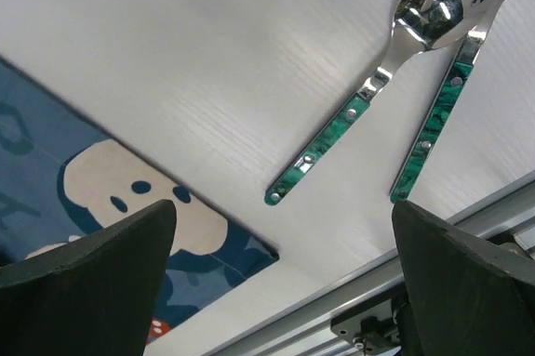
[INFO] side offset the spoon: right: 0.081 m
